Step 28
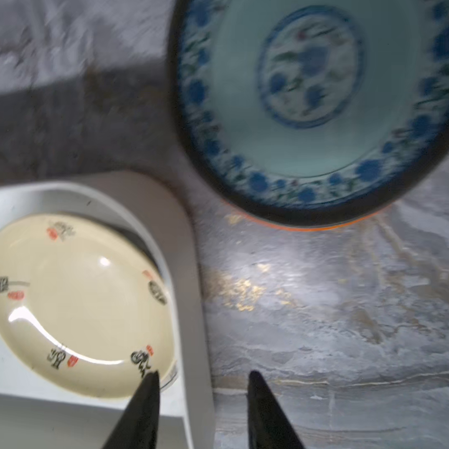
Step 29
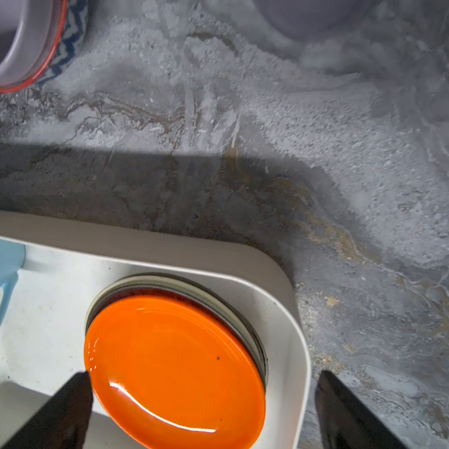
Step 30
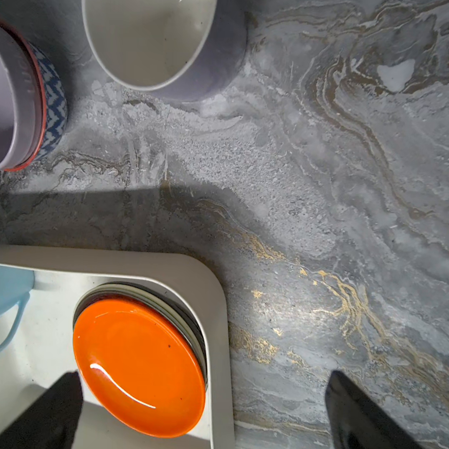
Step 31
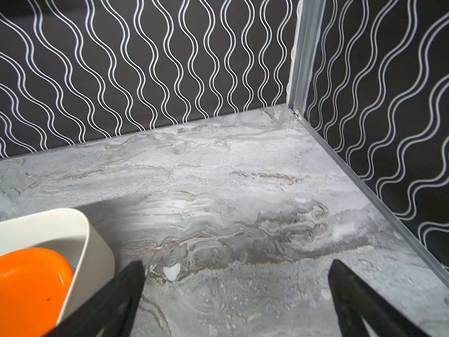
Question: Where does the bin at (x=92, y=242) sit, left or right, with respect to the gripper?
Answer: Left, no doubt.

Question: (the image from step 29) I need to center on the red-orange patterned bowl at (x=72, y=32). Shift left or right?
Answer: I'd say left.

